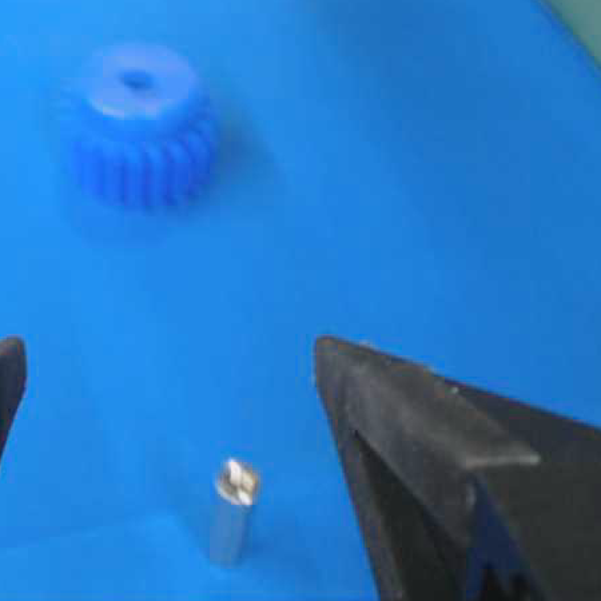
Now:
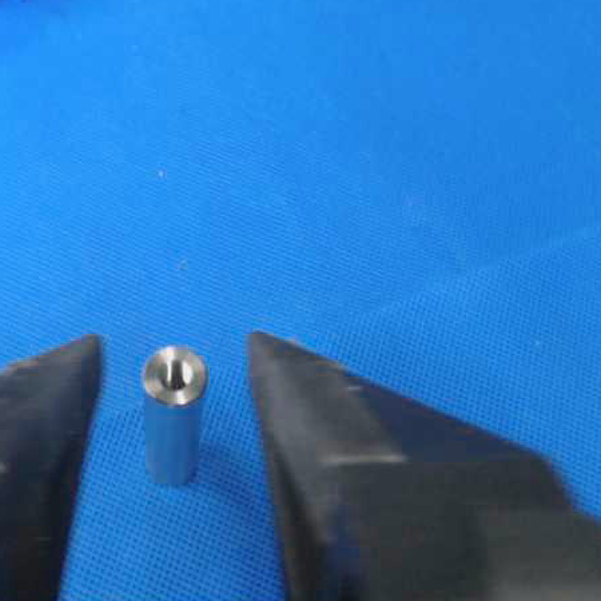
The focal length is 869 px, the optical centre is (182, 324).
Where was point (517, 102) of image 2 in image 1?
[532, 324]
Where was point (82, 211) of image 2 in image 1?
[194, 365]
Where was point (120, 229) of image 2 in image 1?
[221, 381]
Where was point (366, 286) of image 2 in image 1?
hidden
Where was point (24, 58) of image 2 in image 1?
[165, 246]
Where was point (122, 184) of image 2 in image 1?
[226, 349]
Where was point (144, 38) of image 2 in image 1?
[255, 242]
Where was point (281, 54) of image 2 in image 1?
[355, 266]
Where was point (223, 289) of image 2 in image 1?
[291, 436]
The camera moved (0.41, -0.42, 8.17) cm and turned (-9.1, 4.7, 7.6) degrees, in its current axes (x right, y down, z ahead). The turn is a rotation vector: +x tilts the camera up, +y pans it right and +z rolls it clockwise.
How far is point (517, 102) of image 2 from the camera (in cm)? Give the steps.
Same point in image 1: (532, 324)
Lens distortion: small
Without the rotation = (532, 324) rotated by (9.1, -4.7, -7.6) degrees = (445, 146)
Parallax in x = 445 - 517 = -72 px
Pixels from centre = 445 - 182 = 263 px
Depth = (focal length × move right - pixels from centre × move ahead) / parallax = (869 × 0.41 - 263 × 8.17) / (-72) = (356.29 - 2148.71) / (-72) = -1792.42 / (-72) = 24.9 cm
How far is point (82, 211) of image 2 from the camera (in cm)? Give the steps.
Same point in image 1: (194, 365)
Lens distortion: small
Without the rotation = (194, 365) rotated by (9.1, -4.7, -7.6) degrees = (119, 230)
Parallax in x = 119 - 82 = 37 px
Pixels from centre = 119 - 182 = -63 px
Depth = (focal length × move right - pixels from centre × move ahead) / parallax = (869 × 0.41 - (-63) × 8.17) / 37 = (356.29 - (-514.71)) / 37 = 871 / 37 = 23.5 cm
